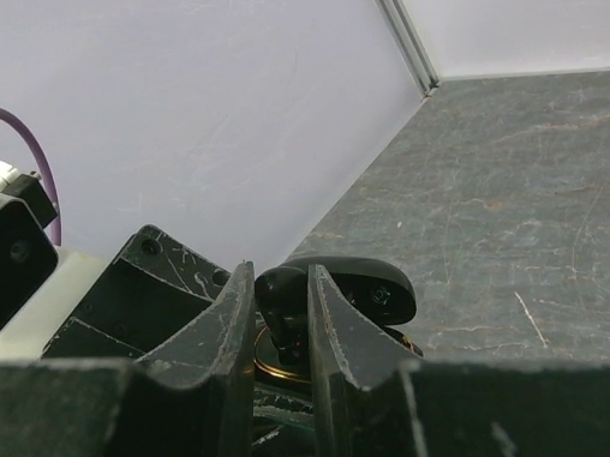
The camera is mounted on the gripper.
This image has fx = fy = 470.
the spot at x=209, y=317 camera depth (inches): 3.9
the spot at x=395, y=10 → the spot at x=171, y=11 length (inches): 16.0
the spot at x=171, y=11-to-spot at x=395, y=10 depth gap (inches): 7.6
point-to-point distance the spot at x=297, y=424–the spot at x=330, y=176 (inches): 28.3
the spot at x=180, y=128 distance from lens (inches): 26.7
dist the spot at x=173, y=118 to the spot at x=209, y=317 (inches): 24.4
